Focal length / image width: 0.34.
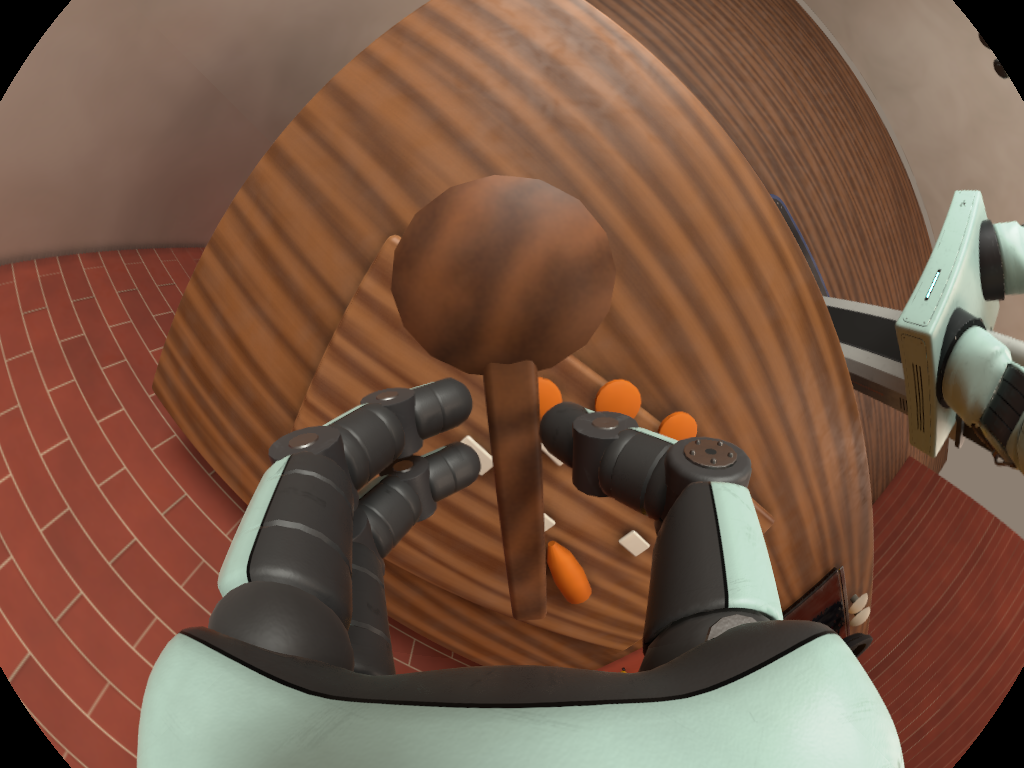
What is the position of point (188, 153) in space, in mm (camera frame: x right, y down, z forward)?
(-941, -671, 549)

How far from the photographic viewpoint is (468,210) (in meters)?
0.13

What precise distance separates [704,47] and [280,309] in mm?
1858

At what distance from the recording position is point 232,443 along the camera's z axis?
1.321ft

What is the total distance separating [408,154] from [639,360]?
13.15 inches

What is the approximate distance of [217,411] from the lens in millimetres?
388

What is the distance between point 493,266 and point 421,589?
1.705 feet

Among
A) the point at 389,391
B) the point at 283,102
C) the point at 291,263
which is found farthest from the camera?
the point at 283,102

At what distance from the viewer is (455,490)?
0.15 meters

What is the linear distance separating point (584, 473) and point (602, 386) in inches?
9.58

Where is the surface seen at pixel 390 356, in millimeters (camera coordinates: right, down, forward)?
(-126, -28, 349)

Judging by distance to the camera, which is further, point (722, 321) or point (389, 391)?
point (722, 321)

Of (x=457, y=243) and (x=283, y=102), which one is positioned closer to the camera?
(x=457, y=243)

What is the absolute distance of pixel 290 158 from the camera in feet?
0.97

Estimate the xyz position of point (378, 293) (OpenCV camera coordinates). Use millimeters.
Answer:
(-134, -91, 330)

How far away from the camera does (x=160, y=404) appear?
50.8cm

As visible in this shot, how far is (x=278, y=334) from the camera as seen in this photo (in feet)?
1.17

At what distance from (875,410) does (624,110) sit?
2.49m

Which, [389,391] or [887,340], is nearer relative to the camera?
[389,391]

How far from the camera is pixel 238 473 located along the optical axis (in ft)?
1.37

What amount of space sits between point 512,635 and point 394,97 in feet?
2.64

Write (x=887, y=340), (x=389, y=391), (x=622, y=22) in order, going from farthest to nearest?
(x=622, y=22)
(x=887, y=340)
(x=389, y=391)

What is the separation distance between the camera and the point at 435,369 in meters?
0.35
